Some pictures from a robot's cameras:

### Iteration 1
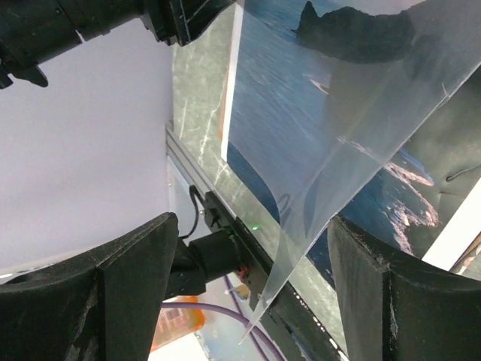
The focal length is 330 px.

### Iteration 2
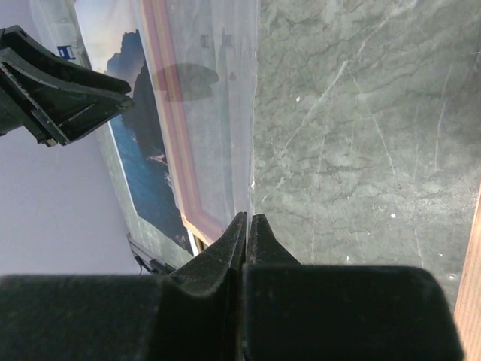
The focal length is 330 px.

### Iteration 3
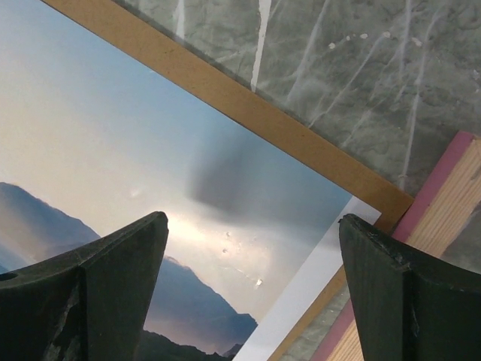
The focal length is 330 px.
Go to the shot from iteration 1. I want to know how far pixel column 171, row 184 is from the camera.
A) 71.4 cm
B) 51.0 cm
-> A) 71.4 cm
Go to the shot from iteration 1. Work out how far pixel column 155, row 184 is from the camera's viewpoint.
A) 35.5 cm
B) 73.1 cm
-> B) 73.1 cm
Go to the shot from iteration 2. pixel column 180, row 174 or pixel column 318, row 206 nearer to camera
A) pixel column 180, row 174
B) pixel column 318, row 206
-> B) pixel column 318, row 206
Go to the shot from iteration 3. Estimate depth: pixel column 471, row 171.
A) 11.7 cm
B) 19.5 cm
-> A) 11.7 cm
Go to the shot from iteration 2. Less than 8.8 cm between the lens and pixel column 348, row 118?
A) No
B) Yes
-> A) No
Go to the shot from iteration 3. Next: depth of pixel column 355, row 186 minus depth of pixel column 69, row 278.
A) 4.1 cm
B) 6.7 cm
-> B) 6.7 cm
